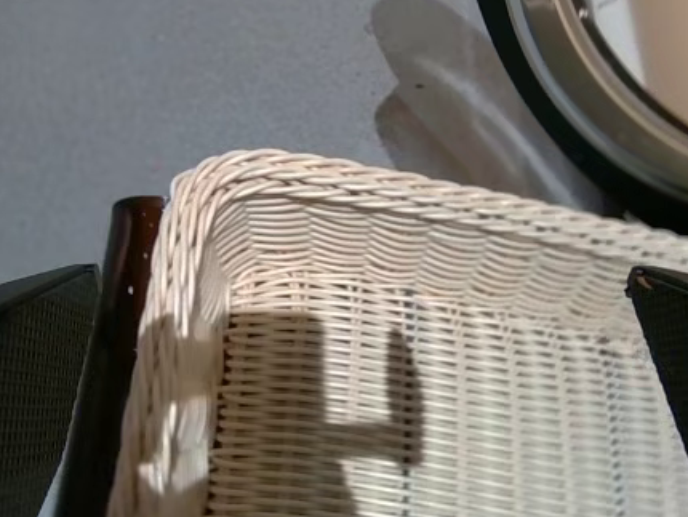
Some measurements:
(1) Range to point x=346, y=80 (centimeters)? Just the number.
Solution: 70.6
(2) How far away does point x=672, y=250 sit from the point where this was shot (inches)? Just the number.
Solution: 9.9
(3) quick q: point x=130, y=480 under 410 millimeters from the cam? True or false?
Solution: True.
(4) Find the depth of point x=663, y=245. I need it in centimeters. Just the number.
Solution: 25.1
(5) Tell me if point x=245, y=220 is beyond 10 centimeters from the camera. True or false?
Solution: True.
